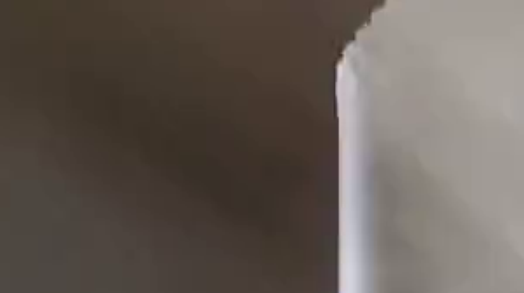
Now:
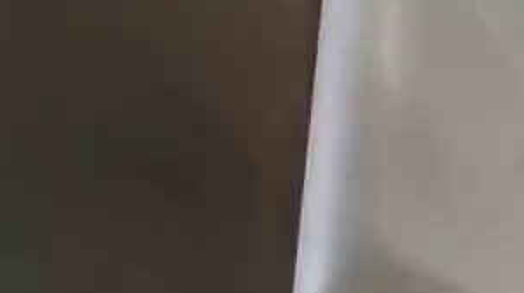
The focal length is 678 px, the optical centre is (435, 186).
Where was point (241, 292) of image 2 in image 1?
out of view
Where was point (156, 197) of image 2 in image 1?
out of view
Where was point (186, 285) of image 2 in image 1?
out of view
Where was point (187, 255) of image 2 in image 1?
out of view
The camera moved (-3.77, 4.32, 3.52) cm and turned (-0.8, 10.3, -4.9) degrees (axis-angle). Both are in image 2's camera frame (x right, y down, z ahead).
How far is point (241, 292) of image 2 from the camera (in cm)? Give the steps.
Same point in image 1: out of view, so can't triangulate
Depth ≈ 17.3 cm
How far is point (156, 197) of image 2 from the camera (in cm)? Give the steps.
Same point in image 1: out of view, so can't triangulate
Depth ≈ 16.5 cm
